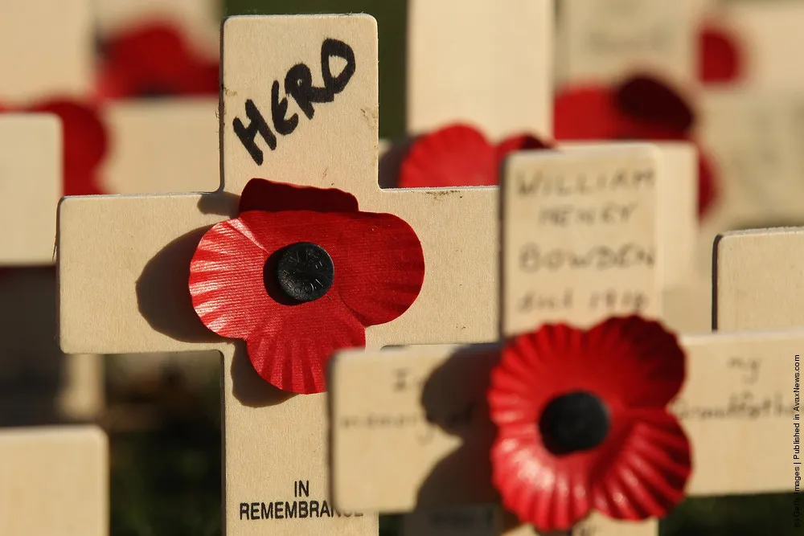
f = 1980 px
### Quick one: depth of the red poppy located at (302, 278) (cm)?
28.3

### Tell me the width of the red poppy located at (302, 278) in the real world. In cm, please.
3.3

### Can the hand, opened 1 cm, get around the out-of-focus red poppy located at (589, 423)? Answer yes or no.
No

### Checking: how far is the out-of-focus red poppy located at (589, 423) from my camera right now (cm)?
25.2

